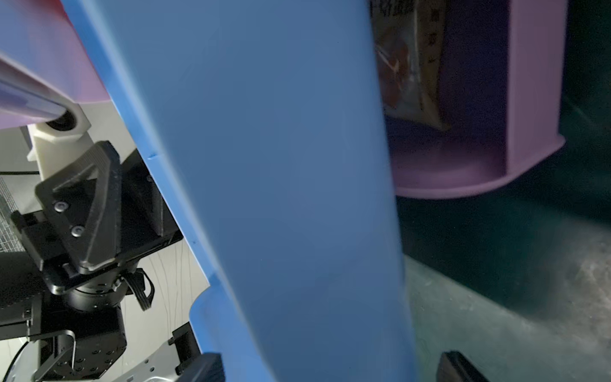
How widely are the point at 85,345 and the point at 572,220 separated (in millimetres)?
383

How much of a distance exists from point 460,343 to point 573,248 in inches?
3.37

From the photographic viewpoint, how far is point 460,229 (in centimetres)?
14.9

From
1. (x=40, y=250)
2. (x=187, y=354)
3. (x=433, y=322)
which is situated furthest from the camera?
(x=187, y=354)

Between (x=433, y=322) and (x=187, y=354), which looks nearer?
(x=433, y=322)

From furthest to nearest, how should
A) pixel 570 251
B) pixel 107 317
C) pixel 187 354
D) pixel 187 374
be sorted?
pixel 187 354 → pixel 107 317 → pixel 570 251 → pixel 187 374

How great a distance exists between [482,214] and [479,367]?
0.087m

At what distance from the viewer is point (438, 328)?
175mm

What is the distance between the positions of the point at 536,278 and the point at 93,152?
246 millimetres

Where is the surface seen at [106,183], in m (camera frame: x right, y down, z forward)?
(-0.123, -0.004, 0.184)

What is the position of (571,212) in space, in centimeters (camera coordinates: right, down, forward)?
(10.4, 0.8, 10.7)

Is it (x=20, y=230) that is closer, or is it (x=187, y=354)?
(x=20, y=230)

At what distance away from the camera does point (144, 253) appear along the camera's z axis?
0.766 feet

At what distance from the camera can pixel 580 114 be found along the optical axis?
0.101 meters

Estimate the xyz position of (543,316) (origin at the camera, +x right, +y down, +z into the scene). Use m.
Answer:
(0.108, 0.053, 0.122)

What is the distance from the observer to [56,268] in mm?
216

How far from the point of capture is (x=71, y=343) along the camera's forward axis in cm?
27.4

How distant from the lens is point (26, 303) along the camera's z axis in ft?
0.826

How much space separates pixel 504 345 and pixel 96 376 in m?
0.376

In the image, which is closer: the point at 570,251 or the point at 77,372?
the point at 570,251

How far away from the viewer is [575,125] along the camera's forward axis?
10.2 centimetres

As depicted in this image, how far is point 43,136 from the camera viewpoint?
0.197m

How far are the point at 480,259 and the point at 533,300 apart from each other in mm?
27
